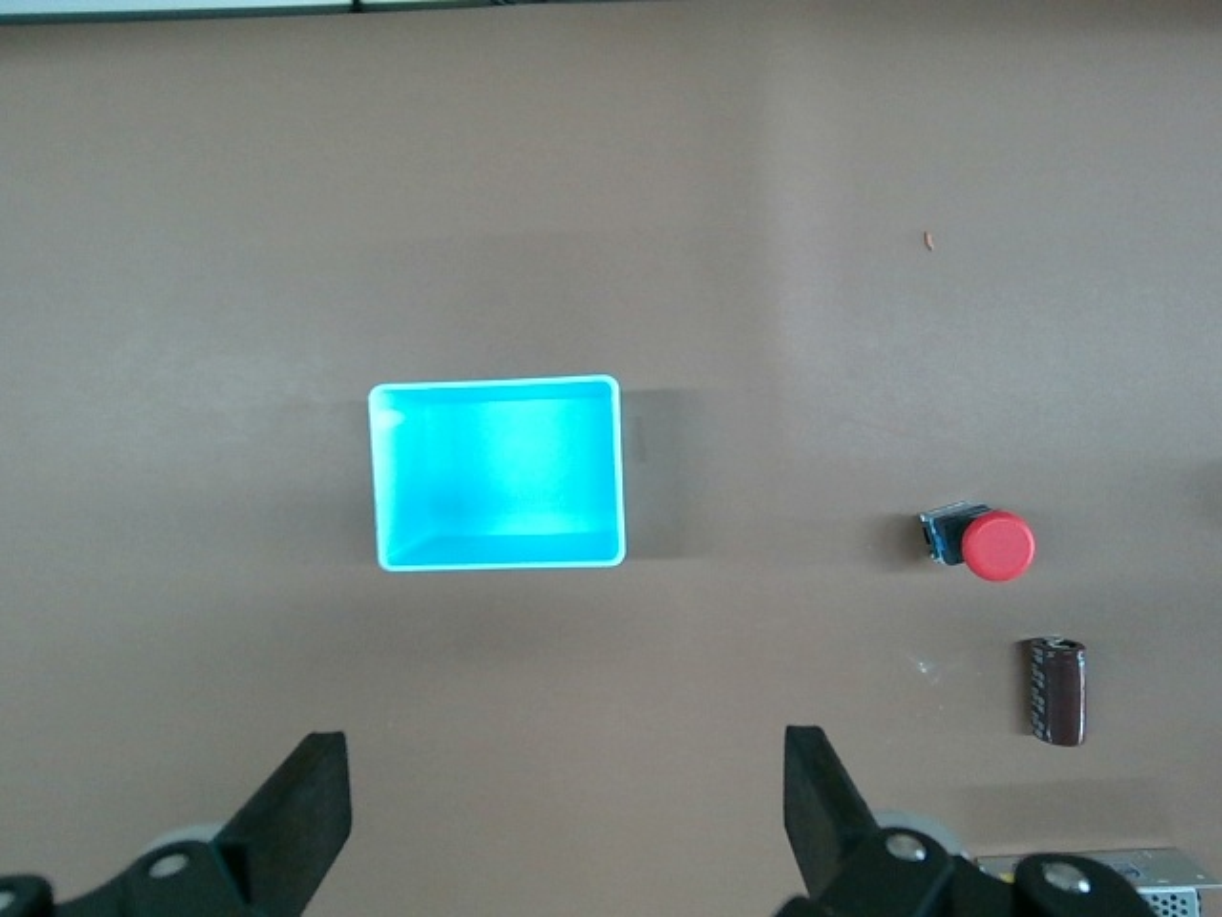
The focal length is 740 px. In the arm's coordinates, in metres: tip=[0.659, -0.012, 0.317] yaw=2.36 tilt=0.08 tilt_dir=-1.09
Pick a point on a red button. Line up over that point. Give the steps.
Red button: at (993, 549)
Where the gripper would land: (639, 527)
Error right in the image ≈ 0.199 m
Error up in the image ≈ -0.004 m
Image right, in the arm's axes = (cos(yaw), sin(yaw)) = (cos(2.36), sin(2.36)) = (-0.710, 0.704)
Image up, in the arm's axes = (-sin(yaw), cos(yaw)) = (-0.704, -0.710)
Move = error right · image right + error up · image up = 0.199 · (-0.710, 0.704) + (-0.004) · (-0.704, -0.710) = (-0.138, 0.143) m
New position = tip + move = (0.659, -0.012) + (-0.138, 0.143) = (0.521, 0.131) m
Length of the move = √((-0.138)² + 0.143²) = 0.199 m
Lined up to begin with (within 0.02 m)? 0.199 ≥ 0.02, so no
